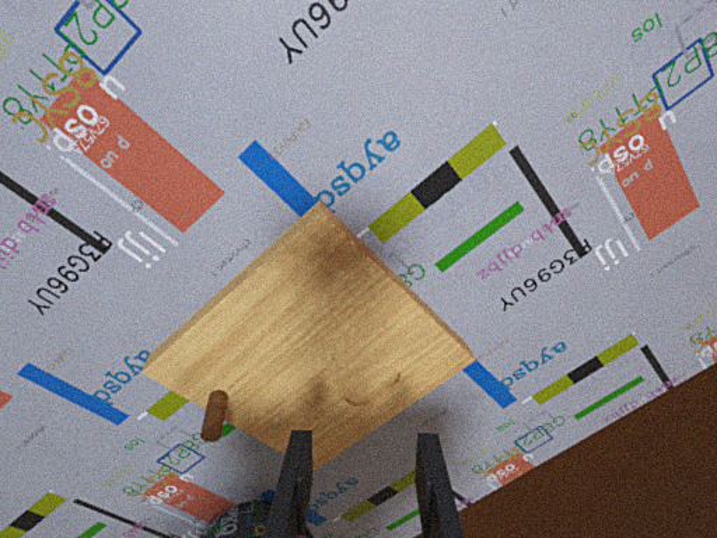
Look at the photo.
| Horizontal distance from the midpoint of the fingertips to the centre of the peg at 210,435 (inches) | 3.2 |
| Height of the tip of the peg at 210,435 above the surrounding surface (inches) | 1.0 |
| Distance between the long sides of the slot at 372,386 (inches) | 0.7 |
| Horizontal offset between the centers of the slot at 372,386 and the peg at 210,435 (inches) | 3.3 |
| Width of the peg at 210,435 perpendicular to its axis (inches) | 0.4 |
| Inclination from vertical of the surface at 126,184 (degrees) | 90 |
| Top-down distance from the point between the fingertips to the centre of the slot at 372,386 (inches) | 2.0 |
